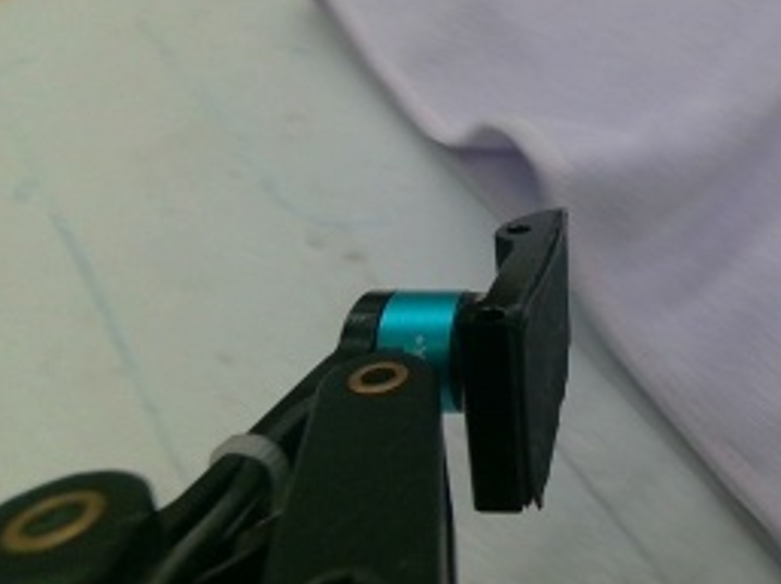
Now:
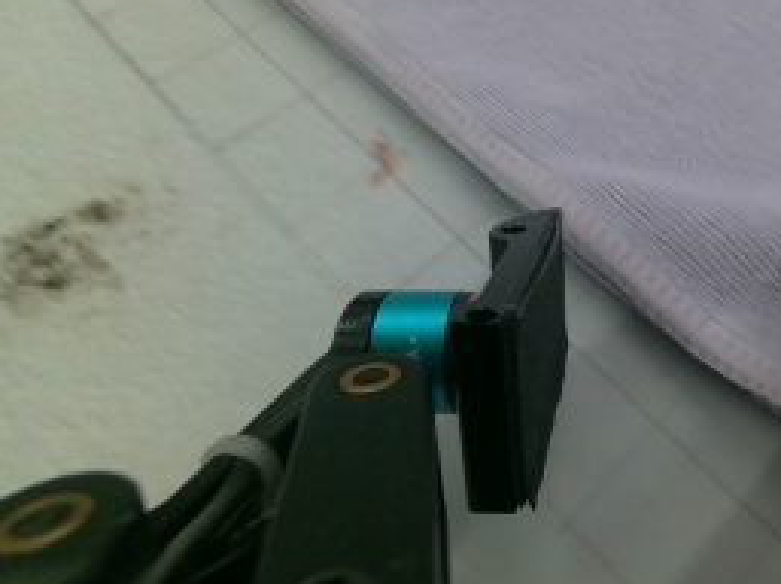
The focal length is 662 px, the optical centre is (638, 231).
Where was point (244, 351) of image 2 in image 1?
out of view
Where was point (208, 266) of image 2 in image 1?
out of view
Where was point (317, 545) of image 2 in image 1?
on the gripper
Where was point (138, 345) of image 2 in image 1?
out of view
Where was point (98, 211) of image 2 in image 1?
out of view
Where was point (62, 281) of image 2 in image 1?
out of view
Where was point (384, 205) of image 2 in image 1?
out of view
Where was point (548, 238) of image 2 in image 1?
on the gripper
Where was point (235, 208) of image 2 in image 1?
out of view
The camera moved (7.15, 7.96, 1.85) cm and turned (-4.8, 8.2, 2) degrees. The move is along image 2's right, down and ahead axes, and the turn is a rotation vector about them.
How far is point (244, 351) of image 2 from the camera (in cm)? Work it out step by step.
In image 1: out of view, so can't triangulate
Depth: about 10.6 cm
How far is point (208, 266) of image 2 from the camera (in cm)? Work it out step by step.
In image 1: out of view, so can't triangulate
Depth: about 11.3 cm
